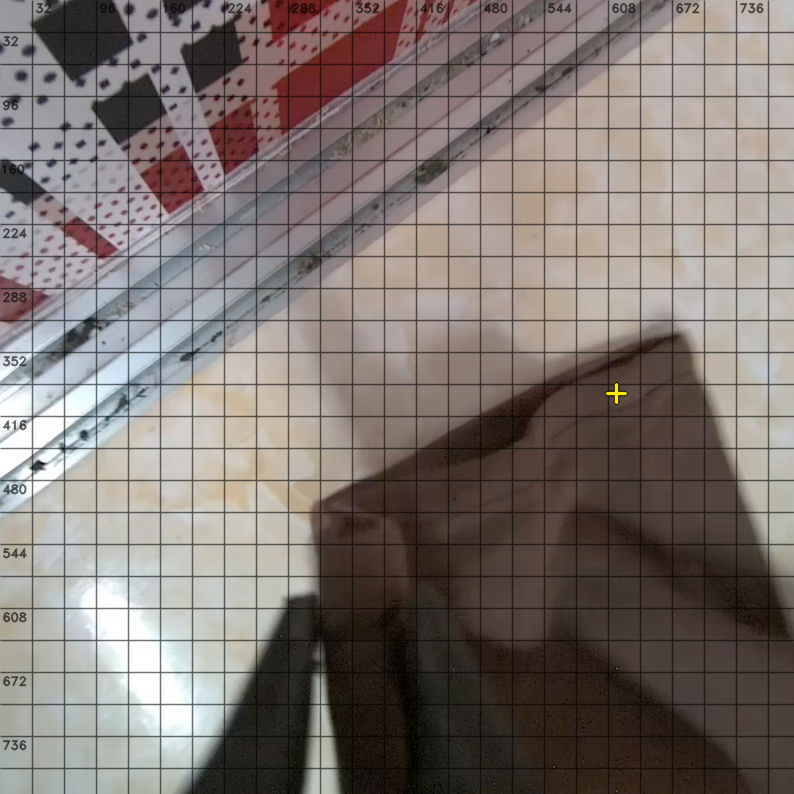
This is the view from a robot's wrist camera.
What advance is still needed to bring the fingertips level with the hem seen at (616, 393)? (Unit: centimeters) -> The hem seen at (616, 393) is 9.1cm ahead.
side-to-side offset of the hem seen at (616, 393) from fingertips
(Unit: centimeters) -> Probably 9.2cm to the right.
